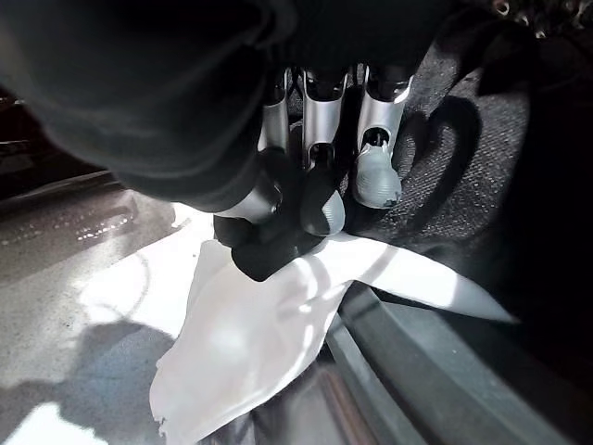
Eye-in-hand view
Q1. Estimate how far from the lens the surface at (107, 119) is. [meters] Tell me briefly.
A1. From where the picture was taken, the surface at (107, 119) is about 0.048 m away.

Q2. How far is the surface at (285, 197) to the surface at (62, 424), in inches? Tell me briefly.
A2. From the surface at (285, 197) to the surface at (62, 424) it is 17.3 in.

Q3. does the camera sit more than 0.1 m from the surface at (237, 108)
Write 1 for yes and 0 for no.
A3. 0

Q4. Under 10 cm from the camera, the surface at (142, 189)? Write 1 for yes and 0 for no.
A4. 1

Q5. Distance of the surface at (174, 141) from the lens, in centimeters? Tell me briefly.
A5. The distance from the camera to the surface at (174, 141) is 5.5 cm.

